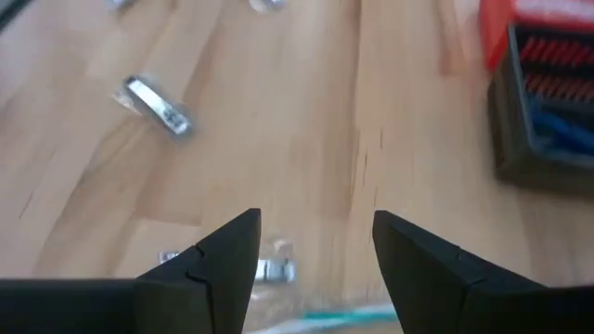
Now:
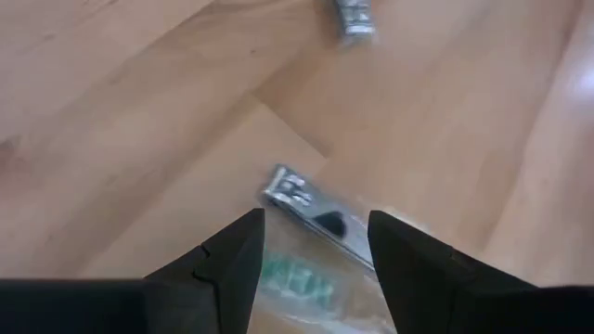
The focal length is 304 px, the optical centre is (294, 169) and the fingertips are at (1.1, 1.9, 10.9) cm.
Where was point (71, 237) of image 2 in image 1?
out of view
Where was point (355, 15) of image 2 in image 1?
[174, 119]
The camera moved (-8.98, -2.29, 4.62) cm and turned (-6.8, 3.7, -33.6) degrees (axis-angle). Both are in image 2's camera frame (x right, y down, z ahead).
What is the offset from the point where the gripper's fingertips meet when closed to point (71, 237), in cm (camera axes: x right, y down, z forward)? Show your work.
Match in image 1: out of view, so can't triangulate
Depth ≈ 10.1 cm
Right of the camera = (x − centre x) × depth / focal length = (71 − 294) × 10.1 / 304 = -7.4 cm
Down from the camera = (y − centre y) × depth / focal length = (237 − 169) × 10.1 / 304 = 2.3 cm
Offset = (right, down, depth) − fingertips = (-7.4, 2.3, 10.1) − (1.1, 1.9, 10.9) = (-8.5, 0.4, -0.8) cm
Between the fingers? no
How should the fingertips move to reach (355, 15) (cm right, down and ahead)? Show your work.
Match in image 1: (174, 119)
Lens distortion: small
Corrected for the turn = (174, 119) rotated by (6.8, -3.7, 33.6) degrees = (209, 13)
Parallax in x = 209 − 355 = -146 px
Pixels from centre = 209 − 294 = -85 px
Depth = (focal length × move right − pixels from centre × move ahead) / parallax = (304 × (-8.98) − (-85) × 4.62) / (-146) = (-2729.92 − (-392.7)) / (-146) = -2337.22 / (-146) = 16.0 cm
Right of the camera = (x − centre x) × depth / focal length = (355 − 294) × 16.0 / 304 = 3.2 cm
Down from the camera = (y − centre y) × depth / focal length = (15 − 169) × 16.0 / 304 = -8.1 cm
Offset = (right, down, depth) − fingertips = (3.2, -8.1, 16.0) − (1.1, 1.9, 10.9) = (2.1, -10.0, 5.1) cm
Between the fingers? no
